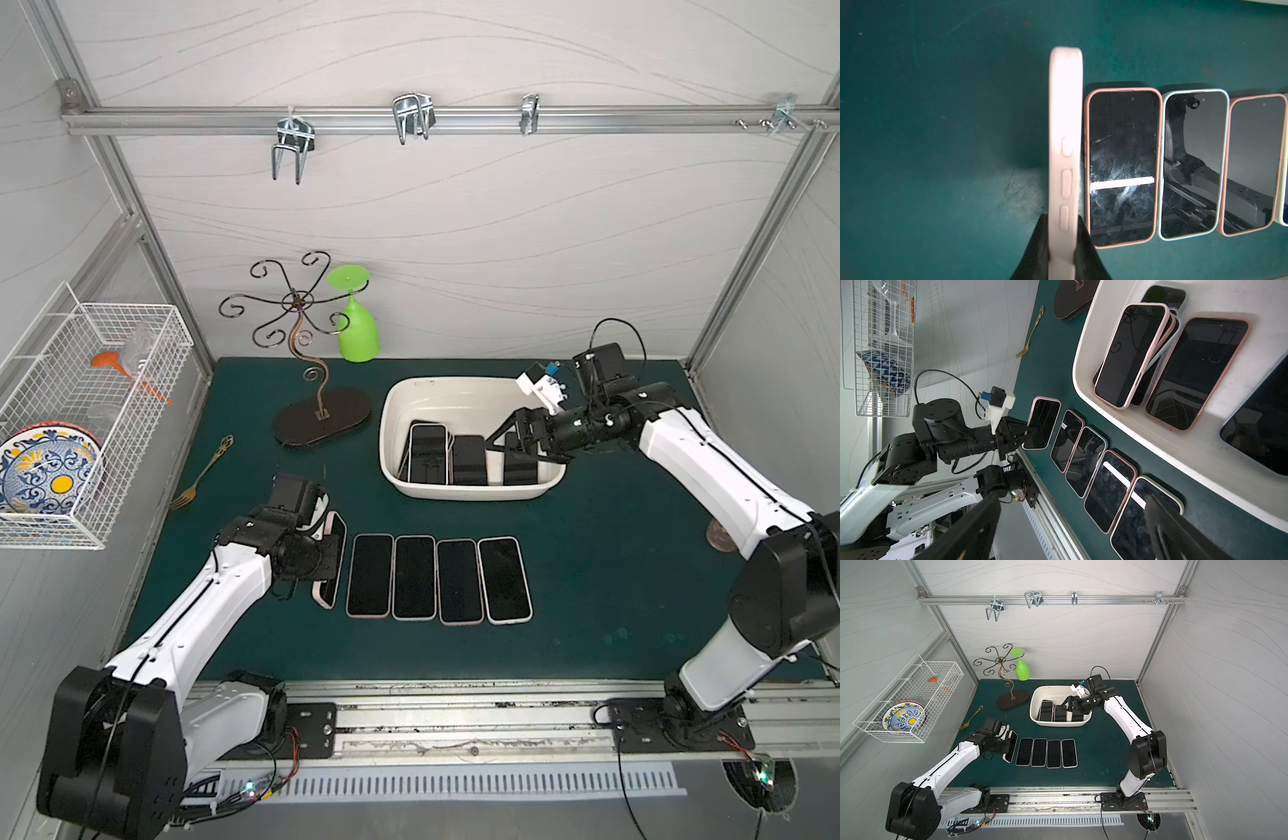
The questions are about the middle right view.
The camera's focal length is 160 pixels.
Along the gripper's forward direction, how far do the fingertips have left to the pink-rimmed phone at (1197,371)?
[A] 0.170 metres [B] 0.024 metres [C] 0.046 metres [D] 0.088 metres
A

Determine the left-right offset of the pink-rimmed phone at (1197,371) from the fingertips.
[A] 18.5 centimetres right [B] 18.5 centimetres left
A

